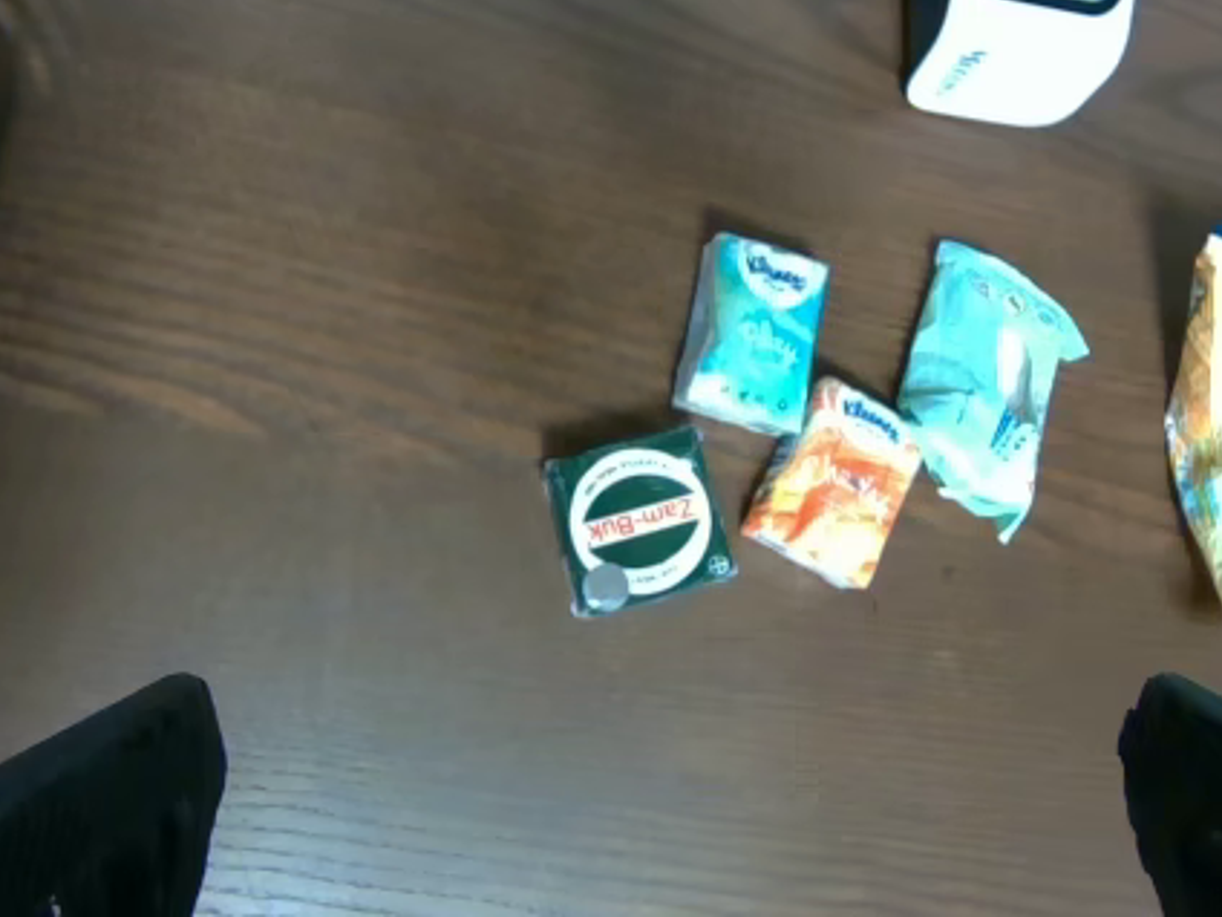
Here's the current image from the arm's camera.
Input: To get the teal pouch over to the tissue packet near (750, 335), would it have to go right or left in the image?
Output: left
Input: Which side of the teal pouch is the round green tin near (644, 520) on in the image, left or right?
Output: left
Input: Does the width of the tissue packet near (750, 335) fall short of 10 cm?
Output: yes
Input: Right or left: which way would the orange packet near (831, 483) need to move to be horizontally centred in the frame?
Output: left
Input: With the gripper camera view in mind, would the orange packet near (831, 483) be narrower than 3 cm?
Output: no
